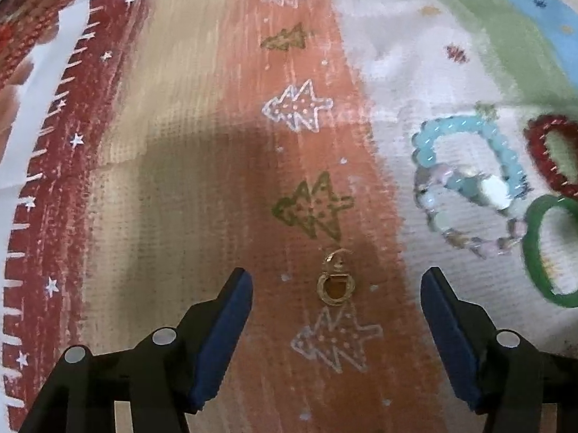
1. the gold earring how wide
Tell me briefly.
Around 1.7 cm, I'd say.
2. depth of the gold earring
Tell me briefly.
15.6 cm from the camera.
